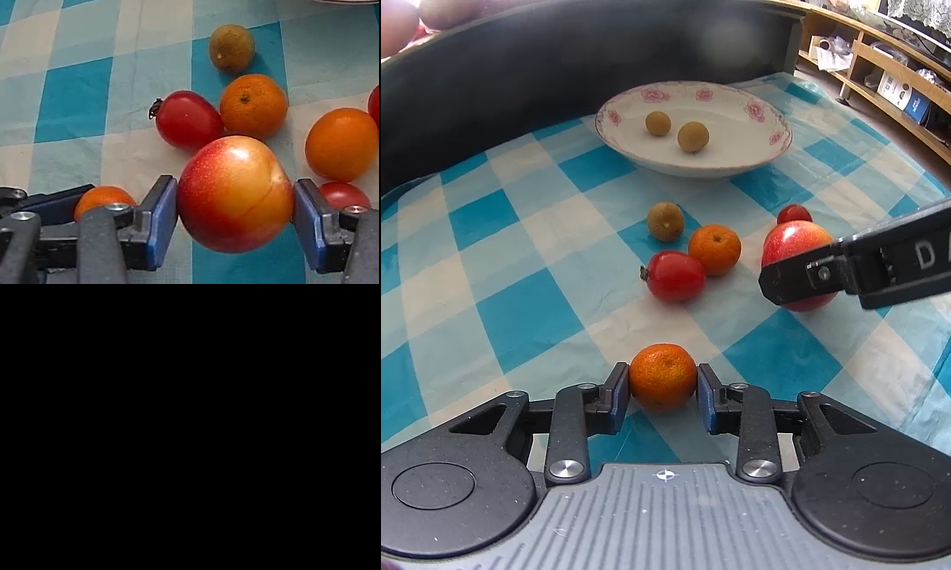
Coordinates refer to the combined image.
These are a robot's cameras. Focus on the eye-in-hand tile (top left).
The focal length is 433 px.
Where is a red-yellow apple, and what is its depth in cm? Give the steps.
Position in the image: (235, 194)
Endpoints: (183, 225), (282, 167)
Apparent size = √((282 − 183)² + (225 − 167)²) = 115 px
Actual size ≈ 3.6 cm
Depth = focal length × actual size / apparent size = 433 × 3.6 / 115 = 13.6 cm
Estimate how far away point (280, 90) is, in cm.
21.3
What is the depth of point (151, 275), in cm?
20.4
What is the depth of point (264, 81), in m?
0.21
